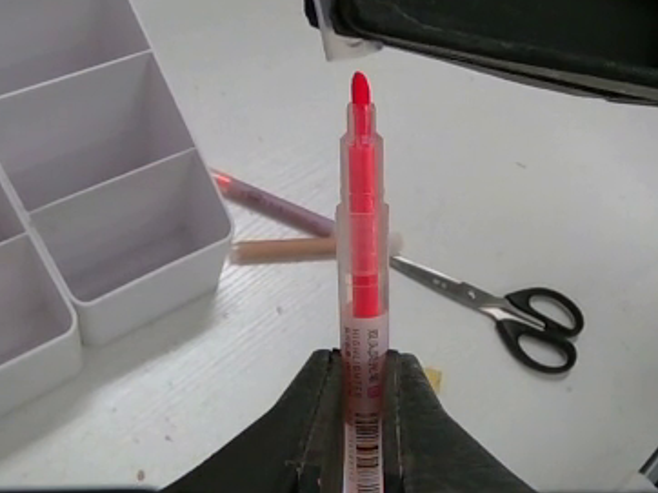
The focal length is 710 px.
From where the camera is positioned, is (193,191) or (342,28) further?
(193,191)

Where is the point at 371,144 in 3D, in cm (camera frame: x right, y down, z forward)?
(0.8, -1.8, 12.8)

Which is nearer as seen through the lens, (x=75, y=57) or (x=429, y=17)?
(x=429, y=17)

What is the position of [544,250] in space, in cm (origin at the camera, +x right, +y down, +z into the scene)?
(16.5, 0.3, 53.1)

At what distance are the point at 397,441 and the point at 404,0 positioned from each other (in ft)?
0.233

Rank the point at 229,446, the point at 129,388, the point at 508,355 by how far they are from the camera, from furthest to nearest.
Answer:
the point at 508,355
the point at 129,388
the point at 229,446

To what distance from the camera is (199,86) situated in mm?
524

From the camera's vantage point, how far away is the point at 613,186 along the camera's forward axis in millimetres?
576

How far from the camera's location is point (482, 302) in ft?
1.617

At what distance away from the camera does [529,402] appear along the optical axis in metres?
0.470

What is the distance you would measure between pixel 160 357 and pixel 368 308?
31.9cm

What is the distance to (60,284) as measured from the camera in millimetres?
354

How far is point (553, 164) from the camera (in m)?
0.571

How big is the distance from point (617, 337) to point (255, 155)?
0.969 ft

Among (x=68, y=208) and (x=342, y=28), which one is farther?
(x=68, y=208)

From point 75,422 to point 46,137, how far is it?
0.512 ft

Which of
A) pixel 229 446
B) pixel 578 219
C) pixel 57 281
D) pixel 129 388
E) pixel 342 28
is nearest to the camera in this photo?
pixel 229 446

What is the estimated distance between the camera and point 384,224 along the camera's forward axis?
134 mm

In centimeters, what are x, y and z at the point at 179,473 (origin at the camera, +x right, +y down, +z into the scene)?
(-8.4, 12.8, 40.3)

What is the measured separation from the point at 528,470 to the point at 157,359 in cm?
24.5

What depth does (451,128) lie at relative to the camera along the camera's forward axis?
1.847 feet

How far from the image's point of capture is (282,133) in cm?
52.3

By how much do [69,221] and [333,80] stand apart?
9.88 inches
